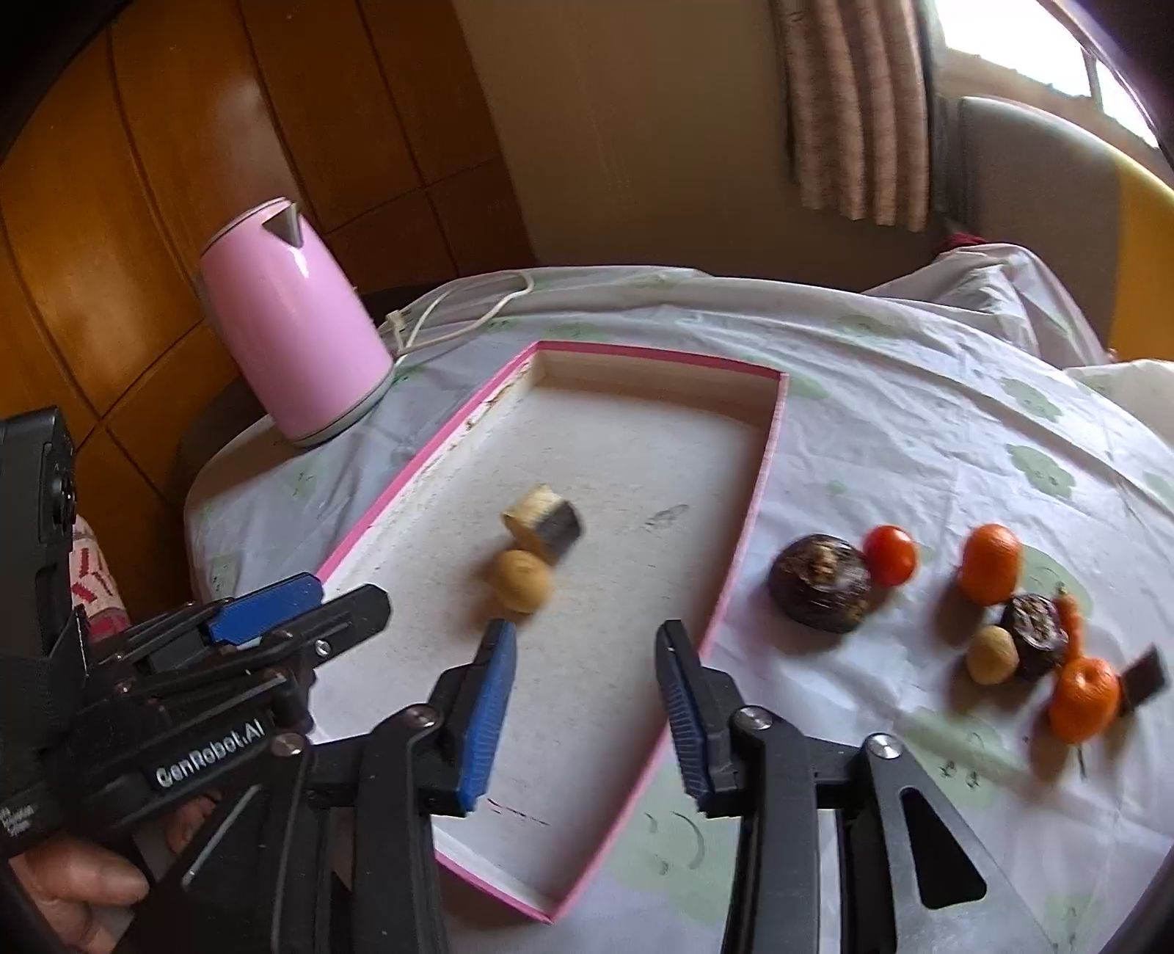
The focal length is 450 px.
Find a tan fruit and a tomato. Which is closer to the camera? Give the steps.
Tan fruit: at (521, 580), depth ≈ 19.2 cm
Tomato: at (891, 554), depth ≈ 16.5 cm
Comparison: 16.5 < 19.2
Closer to the camera: tomato
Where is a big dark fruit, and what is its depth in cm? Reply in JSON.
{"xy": [821, 583], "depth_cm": 16.3}
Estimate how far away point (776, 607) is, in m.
0.18
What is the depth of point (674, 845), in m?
0.13
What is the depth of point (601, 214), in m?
1.28
